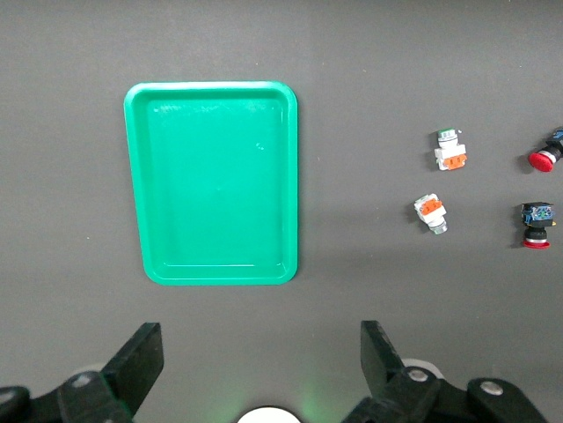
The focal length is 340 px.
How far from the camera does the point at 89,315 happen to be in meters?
0.64

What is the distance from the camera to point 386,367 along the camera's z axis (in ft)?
0.38

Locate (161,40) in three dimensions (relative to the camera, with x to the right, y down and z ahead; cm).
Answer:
(-18.8, -26.6, 51.8)

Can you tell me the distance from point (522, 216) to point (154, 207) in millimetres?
634

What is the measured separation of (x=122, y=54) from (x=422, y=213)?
539 millimetres

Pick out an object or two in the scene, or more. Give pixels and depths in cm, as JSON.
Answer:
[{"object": "green tray", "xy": [216, 184], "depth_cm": 57.5}, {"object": "white-grey buttons", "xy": [432, 213], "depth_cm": 55.9}]

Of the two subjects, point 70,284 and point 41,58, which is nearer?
point 41,58

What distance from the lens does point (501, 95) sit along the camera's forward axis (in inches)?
21.14

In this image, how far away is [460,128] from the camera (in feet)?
1.81

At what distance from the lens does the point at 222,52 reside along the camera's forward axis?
522mm

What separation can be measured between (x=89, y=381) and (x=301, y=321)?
564 mm

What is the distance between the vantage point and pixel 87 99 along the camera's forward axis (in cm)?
54.0

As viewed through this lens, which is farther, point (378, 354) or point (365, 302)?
point (365, 302)

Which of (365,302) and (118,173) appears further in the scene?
(365,302)

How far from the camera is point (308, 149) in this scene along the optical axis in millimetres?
560

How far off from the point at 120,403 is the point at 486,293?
2.253 feet

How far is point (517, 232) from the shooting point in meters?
0.59

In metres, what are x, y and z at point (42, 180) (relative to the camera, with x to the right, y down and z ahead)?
(-0.410, -0.059, 0.574)
